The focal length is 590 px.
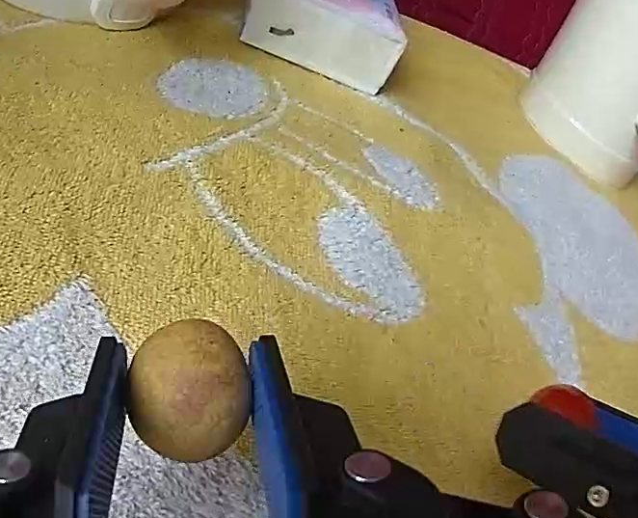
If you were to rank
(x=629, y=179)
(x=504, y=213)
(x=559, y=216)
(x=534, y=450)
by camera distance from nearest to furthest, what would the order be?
(x=534, y=450), (x=504, y=213), (x=559, y=216), (x=629, y=179)

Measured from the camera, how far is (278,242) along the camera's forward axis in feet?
0.741

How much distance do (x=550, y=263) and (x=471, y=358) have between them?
0.106 meters

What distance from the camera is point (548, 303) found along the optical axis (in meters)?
0.280

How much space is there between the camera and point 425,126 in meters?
0.350

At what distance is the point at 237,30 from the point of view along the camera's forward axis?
33.6 centimetres

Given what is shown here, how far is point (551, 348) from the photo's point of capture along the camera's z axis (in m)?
0.258

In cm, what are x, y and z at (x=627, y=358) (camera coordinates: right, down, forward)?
(16.7, 5.4, 28.3)

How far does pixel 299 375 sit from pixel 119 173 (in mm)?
98

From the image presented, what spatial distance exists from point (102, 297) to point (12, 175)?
5.7 centimetres

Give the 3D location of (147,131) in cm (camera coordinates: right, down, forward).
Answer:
(-6.9, -5.2, 23.0)

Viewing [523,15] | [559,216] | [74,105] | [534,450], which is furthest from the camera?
[523,15]

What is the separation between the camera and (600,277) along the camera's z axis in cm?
32.4

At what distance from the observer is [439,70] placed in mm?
429

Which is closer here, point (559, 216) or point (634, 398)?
point (634, 398)

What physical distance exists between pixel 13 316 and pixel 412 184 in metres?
0.193

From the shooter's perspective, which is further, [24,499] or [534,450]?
[534,450]

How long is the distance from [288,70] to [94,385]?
266 millimetres

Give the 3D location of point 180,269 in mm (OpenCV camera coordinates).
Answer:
(-46, 4, 195)

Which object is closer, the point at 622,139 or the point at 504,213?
the point at 504,213

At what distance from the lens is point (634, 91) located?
393 mm

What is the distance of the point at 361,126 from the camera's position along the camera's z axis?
31.3cm

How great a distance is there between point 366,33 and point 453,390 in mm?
210
